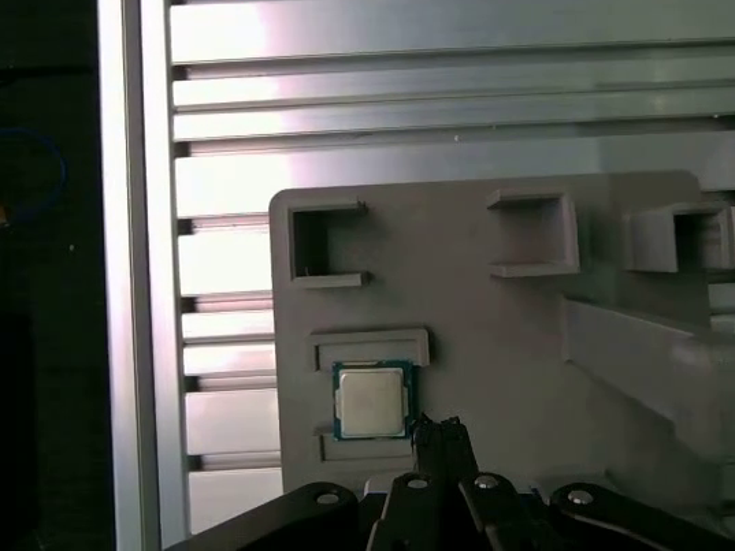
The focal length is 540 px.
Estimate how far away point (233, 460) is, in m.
0.27
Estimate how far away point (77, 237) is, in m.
1.13
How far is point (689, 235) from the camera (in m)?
0.26
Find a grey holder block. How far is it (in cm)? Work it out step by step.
Position in the image: (659, 235)
Edge pixels: (626, 241), (732, 234)
Apparent span = sqrt((732 - 626)**2 + (241 - 234)**2) = 106 px
Physical span ~ 4.7 cm
Distance from the camera = focal length * physical span / apparent span = 540 * 4.7 / 106 = 23.9 cm
